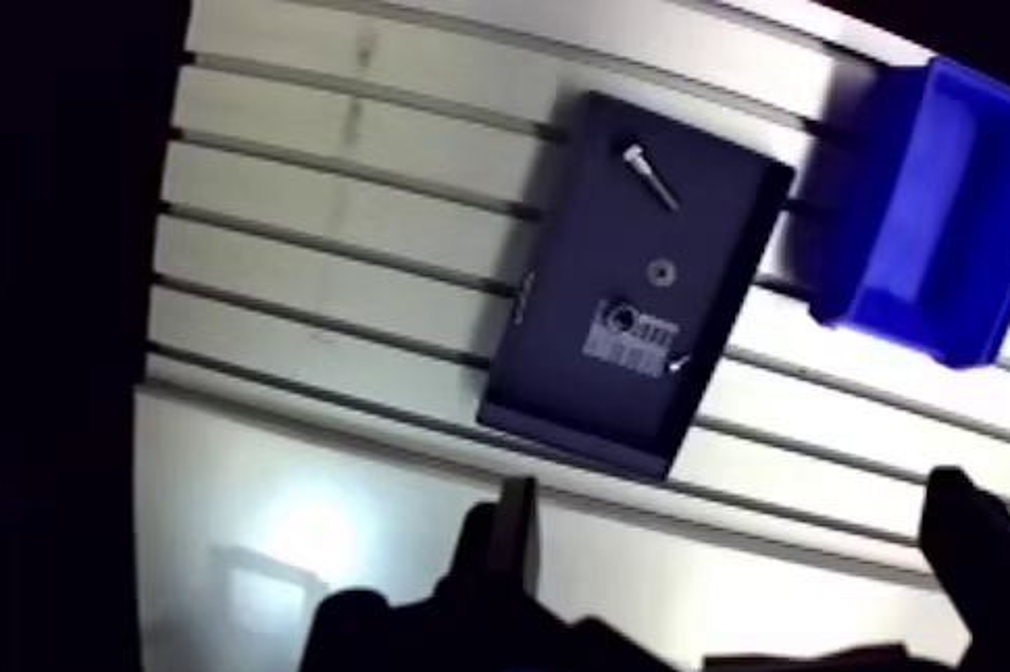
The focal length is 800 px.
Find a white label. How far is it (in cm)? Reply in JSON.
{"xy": [617, 340], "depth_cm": 48.9}
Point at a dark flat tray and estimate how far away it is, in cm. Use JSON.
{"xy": [575, 396], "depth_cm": 50.3}
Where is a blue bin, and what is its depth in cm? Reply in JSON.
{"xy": [940, 207], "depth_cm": 46.2}
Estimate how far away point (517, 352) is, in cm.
49.2
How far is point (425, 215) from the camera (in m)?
0.466
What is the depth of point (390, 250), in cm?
47.3
